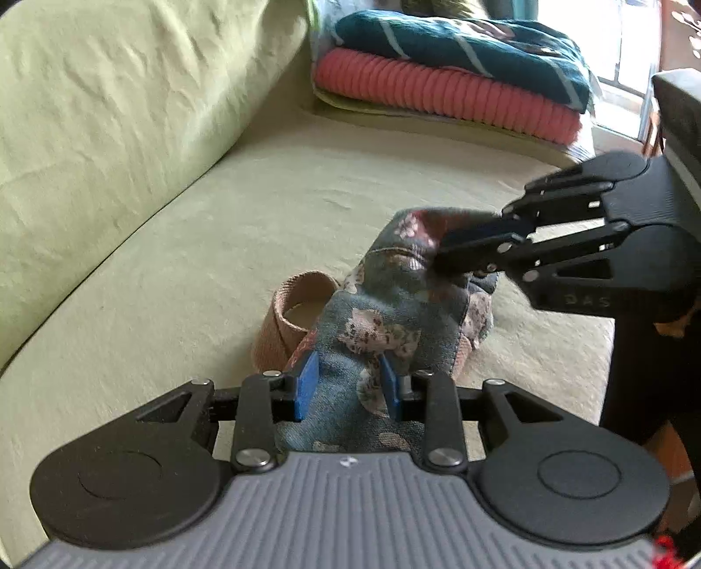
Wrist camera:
Input: Which is farther away in this picture, the shopping bag @ (386, 315) or the large back cushion @ (110, 110)? Reply in plain English.
Output: The large back cushion.
Input: Determine whether the surface at (568, 118) is positioned at a distance of less than 90 centimetres from the camera.
Output: Yes.
Input: How far do you reckon the sofa seat @ (219, 245) is from the shopping bag @ (386, 315)? A rough figure will do. Reply in plain English.
Output: About 23 centimetres.
Input: i need the depth for the sofa seat @ (219, 245)
A rough figure will do. Reply in plain English.
Output: Roughly 33 centimetres from the viewpoint.
